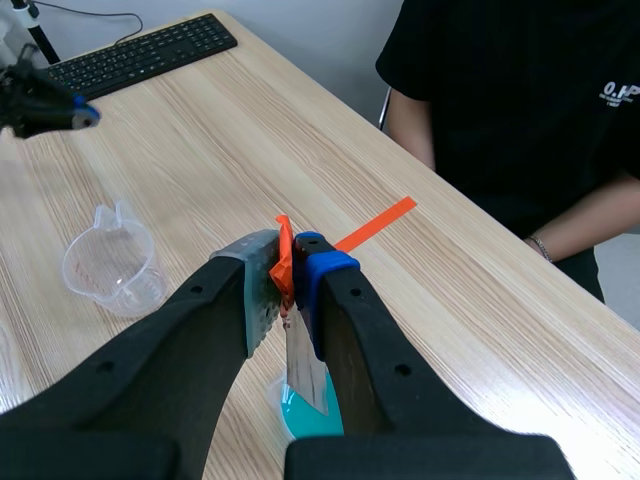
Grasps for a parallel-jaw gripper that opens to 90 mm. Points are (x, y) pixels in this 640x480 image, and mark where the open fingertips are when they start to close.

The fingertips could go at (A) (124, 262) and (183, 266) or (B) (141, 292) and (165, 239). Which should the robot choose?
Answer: A

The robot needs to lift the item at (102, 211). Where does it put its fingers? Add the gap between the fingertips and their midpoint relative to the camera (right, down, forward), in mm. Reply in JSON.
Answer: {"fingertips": [[128, 260], [161, 236]], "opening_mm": 45, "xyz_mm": [-208, 12, 448]}

